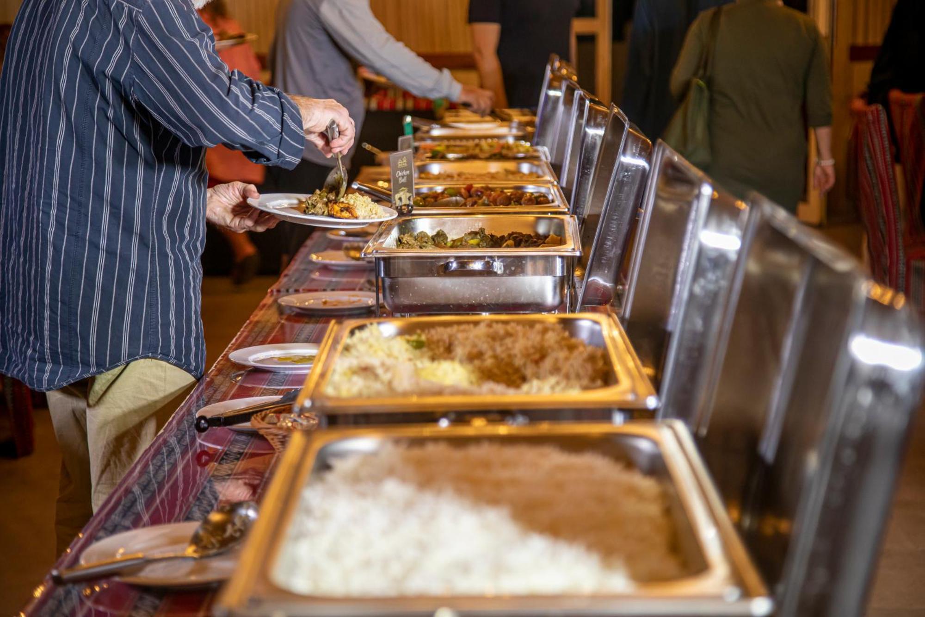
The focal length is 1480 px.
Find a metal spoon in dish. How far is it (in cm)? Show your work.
Pixel: (199, 545)
Edges: (54, 582), (256, 518)
Size in the image = sqrt((256 - 54)**2 + (582 - 518)**2) = 212 px
Actual size ~ 20.7 cm
Depth = focal length * actual size / size in the image = 1480 * 20.7 / 212 = 144.5 cm
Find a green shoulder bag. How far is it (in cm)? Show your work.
Pixel: (694, 109)
Edges: (687, 158), (718, 7)
Size in the image = sqrt((718 - 687)**2 + (158 - 7)**2) = 154 px
Actual size ~ 43.2 cm
Depth = focal length * actual size / size in the image = 1480 * 43.2 / 154 = 415.2 cm
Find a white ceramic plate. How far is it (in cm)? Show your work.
Pixel: (165, 567)
Edges: (88, 546), (234, 567)
Size in the image = sqrt((234 - 88)**2 + (567 - 546)**2) = 148 px
Actual size ~ 14.3 cm
Depth = focal length * actual size / size in the image = 1480 * 14.3 / 148 = 143.0 cm
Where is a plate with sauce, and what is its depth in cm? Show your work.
Pixel: (277, 357)
Edges: (228, 358), (317, 354)
Size in the image = sqrt((317 - 228)**2 + (358 - 354)**2) = 89 px
Actual size ~ 12.9 cm
Depth = focal length * actual size / size in the image = 1480 * 12.9 / 89 = 214.5 cm
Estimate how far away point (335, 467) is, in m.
1.343
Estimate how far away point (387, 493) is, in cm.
128.5
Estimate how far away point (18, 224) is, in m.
2.050
